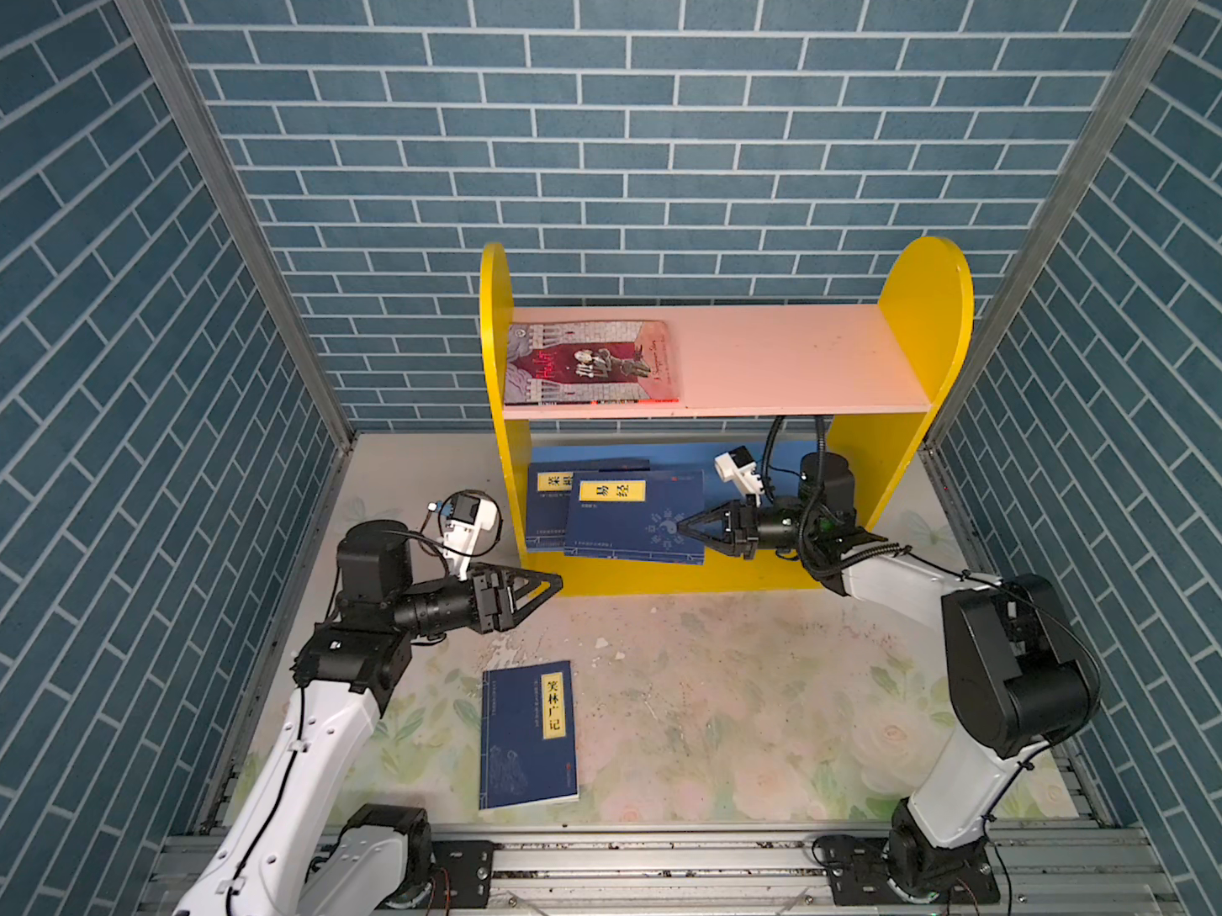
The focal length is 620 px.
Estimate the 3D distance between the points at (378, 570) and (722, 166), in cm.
72.5
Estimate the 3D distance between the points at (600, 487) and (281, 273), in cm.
65.3
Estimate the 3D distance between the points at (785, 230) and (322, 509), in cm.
96.6
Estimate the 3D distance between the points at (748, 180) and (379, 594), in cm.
75.6
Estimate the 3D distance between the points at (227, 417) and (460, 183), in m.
0.489
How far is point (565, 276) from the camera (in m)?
1.018
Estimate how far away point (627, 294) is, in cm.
104.5
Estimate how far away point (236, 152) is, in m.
0.879
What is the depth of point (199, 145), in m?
0.845
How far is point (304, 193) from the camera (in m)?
0.924
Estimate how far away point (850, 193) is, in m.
0.919
